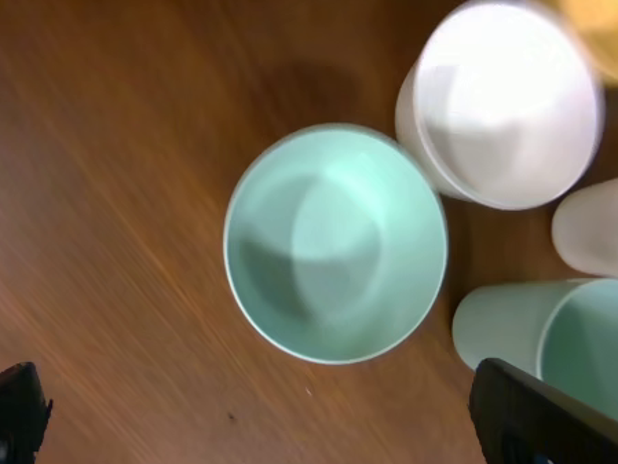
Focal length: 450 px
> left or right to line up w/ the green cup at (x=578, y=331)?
Right
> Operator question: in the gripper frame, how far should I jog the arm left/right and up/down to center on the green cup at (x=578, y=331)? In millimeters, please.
171 mm right, then 84 mm down
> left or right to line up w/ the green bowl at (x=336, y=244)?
Right
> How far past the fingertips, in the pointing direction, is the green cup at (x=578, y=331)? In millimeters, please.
120 mm
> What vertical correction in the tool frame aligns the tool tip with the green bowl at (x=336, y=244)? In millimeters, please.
56 mm down
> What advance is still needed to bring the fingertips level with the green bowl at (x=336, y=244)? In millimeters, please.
166 mm
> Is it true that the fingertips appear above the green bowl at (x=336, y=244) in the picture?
No
